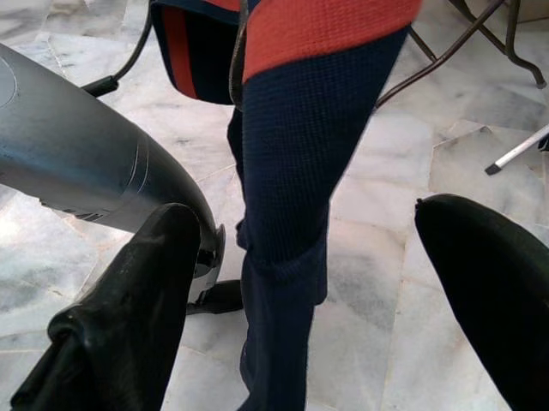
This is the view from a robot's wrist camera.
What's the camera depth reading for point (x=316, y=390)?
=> roughly 64.8 cm
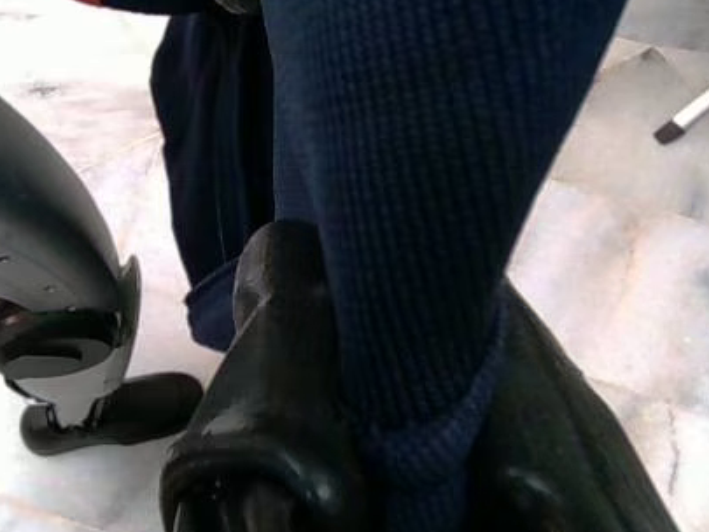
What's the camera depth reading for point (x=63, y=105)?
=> roughly 89.3 cm
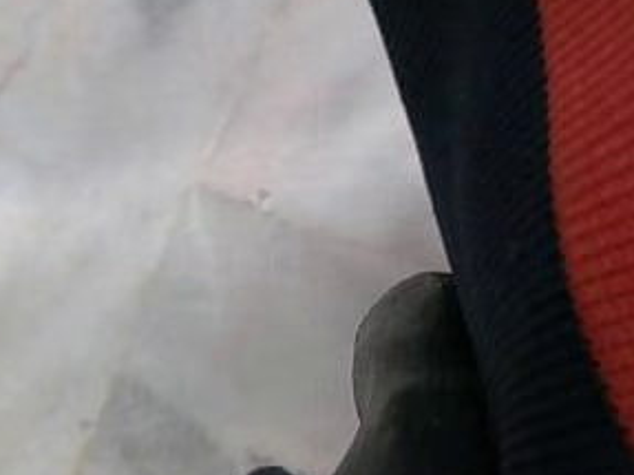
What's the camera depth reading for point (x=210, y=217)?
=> roughly 76.0 cm
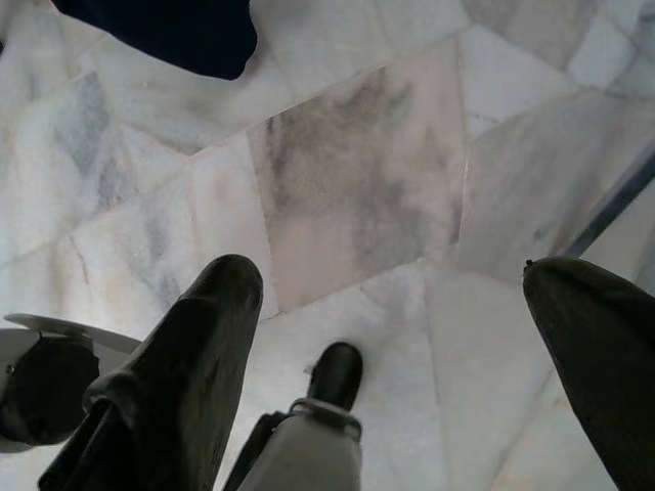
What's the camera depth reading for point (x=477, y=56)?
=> roughly 62.8 cm
